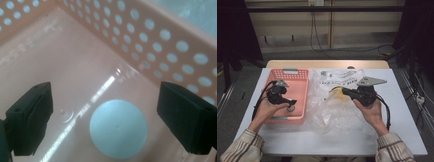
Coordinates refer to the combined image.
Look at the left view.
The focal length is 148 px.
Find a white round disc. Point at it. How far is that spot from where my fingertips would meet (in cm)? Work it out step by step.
Where the fingertips would meet: at (103, 90), depth ≈ 11.4 cm
White round disc: at (118, 129), depth ≈ 10.2 cm
Forward = object depth - fingertip depth = 10.2 - 11.4 = -1.2 cm
Right of the fingertips ≈ 0.9 cm
Down from the fingertips ≈ 2.6 cm
Distance = √(forward² + right² + down²) = √((-1.2)² + 0.9² + 2.6²) = 3.0 cm
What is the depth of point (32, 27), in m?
0.21
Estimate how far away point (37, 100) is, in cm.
7.7
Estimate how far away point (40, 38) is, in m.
0.20
